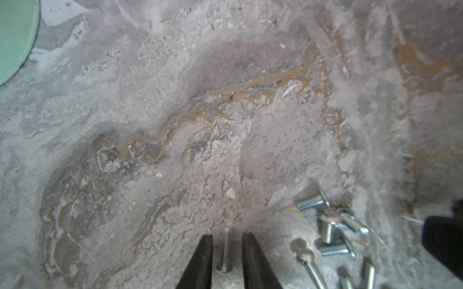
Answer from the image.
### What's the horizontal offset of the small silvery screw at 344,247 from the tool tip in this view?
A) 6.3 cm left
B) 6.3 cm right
B

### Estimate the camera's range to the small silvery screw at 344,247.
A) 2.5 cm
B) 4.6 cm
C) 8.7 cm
C

